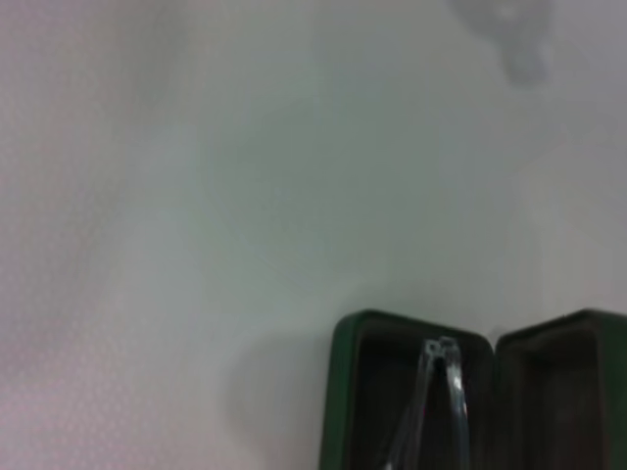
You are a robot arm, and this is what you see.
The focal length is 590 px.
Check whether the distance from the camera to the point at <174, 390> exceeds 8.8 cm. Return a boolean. True
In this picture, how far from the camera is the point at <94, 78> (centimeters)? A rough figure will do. 20 cm.
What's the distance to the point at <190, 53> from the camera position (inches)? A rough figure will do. 9 in.
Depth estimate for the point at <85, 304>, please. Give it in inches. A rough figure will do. 7 in.
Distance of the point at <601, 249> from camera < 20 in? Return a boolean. True
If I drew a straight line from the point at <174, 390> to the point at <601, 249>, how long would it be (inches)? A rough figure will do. 8 in.
